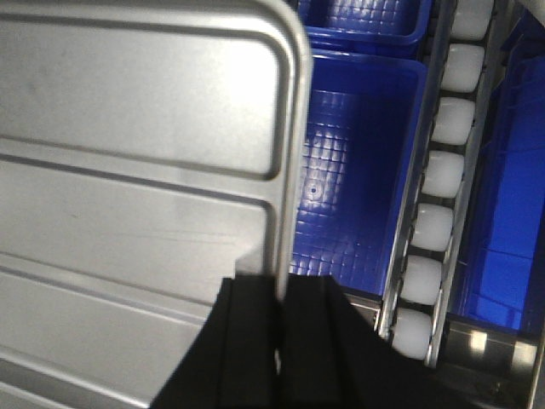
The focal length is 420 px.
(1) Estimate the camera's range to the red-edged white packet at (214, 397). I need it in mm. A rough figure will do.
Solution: no red-edged white packet in view
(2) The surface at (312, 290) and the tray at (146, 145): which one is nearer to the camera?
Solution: surface at (312, 290)
